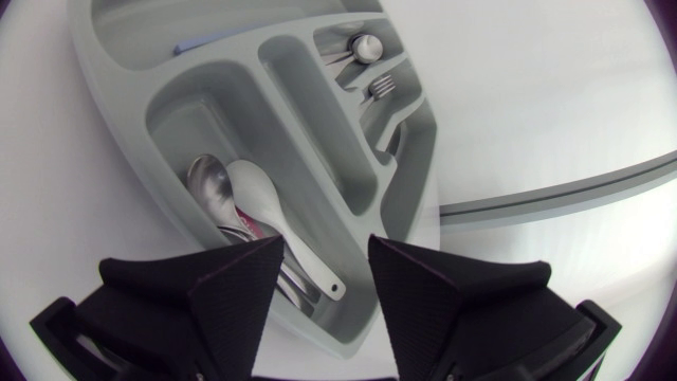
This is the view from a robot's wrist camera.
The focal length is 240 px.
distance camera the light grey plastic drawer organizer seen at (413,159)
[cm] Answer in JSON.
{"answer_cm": 30.2}
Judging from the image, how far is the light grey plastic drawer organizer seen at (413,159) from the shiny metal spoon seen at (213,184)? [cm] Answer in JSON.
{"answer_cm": 25.8}
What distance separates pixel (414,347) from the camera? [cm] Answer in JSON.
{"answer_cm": 6.2}
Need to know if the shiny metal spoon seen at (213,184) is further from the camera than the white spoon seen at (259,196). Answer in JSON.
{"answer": false}
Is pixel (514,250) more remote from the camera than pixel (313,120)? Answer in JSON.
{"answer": true}
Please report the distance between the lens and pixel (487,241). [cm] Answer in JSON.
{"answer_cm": 75.2}
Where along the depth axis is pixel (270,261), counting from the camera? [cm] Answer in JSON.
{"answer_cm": 10.5}
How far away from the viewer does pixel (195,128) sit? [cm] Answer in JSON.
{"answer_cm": 11.6}
